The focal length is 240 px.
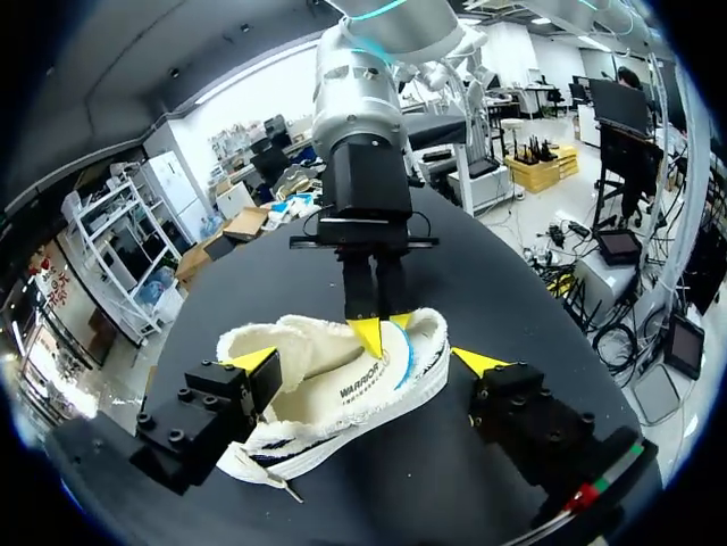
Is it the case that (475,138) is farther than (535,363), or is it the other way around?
(475,138)

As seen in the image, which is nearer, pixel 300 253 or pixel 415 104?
pixel 300 253

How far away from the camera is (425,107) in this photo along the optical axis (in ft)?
11.039

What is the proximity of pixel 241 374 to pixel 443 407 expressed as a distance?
0.164 metres

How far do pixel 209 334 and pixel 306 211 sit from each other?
37.82 inches

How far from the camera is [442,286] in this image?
0.890 ft

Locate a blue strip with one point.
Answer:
(410, 356)

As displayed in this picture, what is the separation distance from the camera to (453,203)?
168.7 cm

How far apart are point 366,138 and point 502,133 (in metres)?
2.304

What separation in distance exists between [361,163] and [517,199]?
1.973m

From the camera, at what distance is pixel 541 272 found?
1.058m

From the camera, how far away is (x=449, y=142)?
1122 mm

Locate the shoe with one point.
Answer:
[331, 394]

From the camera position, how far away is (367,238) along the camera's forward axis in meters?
0.185

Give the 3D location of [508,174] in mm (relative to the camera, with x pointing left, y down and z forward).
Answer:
(-1076, -697, 1488)

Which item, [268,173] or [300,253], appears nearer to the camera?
[300,253]

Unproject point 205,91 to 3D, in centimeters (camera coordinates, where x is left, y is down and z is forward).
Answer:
(292.6, -319.0, 272.3)

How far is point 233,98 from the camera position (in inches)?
125.71

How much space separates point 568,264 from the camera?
3.295 ft
